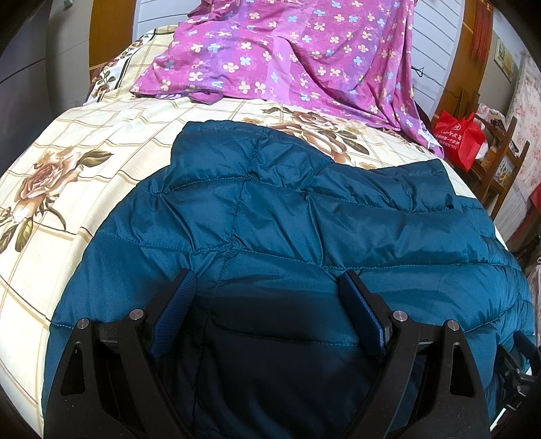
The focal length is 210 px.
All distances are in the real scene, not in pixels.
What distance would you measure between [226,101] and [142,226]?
0.488 metres

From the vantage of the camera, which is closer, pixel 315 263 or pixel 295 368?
pixel 295 368

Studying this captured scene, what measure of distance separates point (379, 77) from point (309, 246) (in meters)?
0.964

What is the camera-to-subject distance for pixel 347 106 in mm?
715

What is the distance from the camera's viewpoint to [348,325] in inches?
3.49

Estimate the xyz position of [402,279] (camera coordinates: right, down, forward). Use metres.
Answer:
(0.087, 0.038, 0.111)

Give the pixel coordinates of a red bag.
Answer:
(460, 138)

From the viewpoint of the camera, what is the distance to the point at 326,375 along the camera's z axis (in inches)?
2.76

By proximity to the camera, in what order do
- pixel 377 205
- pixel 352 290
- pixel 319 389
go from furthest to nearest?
pixel 377 205 → pixel 352 290 → pixel 319 389

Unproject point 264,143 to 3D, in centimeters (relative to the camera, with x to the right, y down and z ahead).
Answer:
(-0.3, -6.3, 15.9)

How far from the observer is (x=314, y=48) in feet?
1.934

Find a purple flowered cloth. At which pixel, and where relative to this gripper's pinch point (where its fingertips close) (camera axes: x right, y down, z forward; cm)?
(277, 57), offset (3.2, -59.7, 42.2)

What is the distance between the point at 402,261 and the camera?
4.63 inches

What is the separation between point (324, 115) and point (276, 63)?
0.276m

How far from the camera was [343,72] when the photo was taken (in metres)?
0.662

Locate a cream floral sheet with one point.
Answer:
[85, 141]

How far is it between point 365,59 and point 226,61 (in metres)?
0.592

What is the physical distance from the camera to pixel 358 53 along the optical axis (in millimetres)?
594

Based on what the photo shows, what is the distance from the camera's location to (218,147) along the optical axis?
150 mm

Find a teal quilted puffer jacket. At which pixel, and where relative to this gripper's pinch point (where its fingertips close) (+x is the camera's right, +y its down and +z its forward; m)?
[271,209], offset (0.002, -0.042, -0.001)
